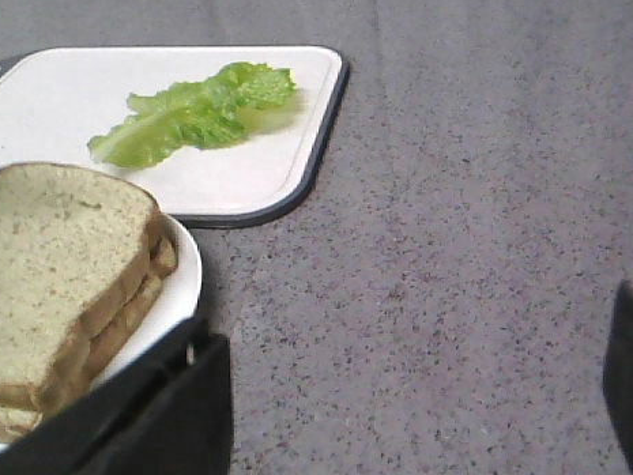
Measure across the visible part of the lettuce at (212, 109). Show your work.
Actual span: about 15.1 cm
Edge pixels: (89, 147), (295, 84)
Span in pixels = sqrt((295 - 89)^2 + (147 - 84)^2) = 215 px
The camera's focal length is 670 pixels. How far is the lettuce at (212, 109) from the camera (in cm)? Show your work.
Distance from the camera = focal length * actual span / span in pixels = 670 * 15.1 / 215 = 47.1 cm
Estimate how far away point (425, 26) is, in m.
0.648
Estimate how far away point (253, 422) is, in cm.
31.5
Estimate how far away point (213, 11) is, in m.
0.706
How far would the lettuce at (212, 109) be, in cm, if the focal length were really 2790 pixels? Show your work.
Distance from the camera = focal length * actual span / span in pixels = 2790 * 15.1 / 215 = 195.9 cm
